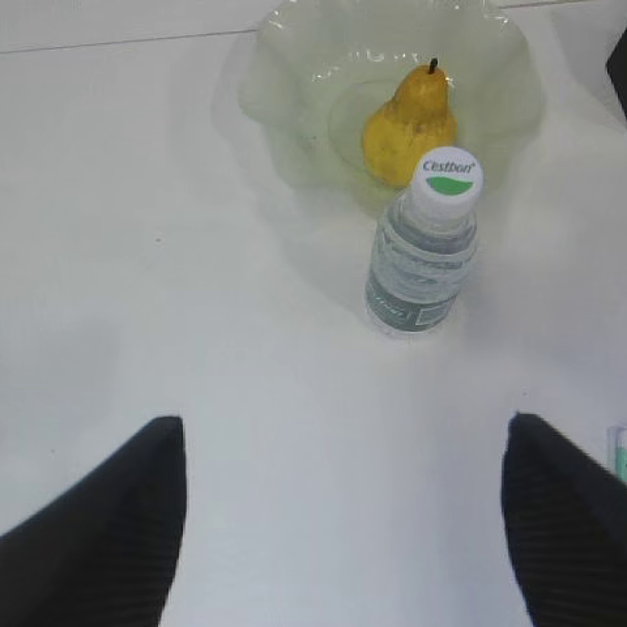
**Where would you grab the bottle at (426, 235), its left or right side, to pull it out toward the nearest side edge of the image?
A: right B: left**
A

**Which half of a non-mirrored copy of this photo contains the bottle at (426, 235), right or left?
A: right B: left**
A

**I want to add a text label beside the yellow pear at (414, 123) on its side away from the gripper. Should it go to the right or left of the yellow pear at (414, 123)?
A: left B: right**
B

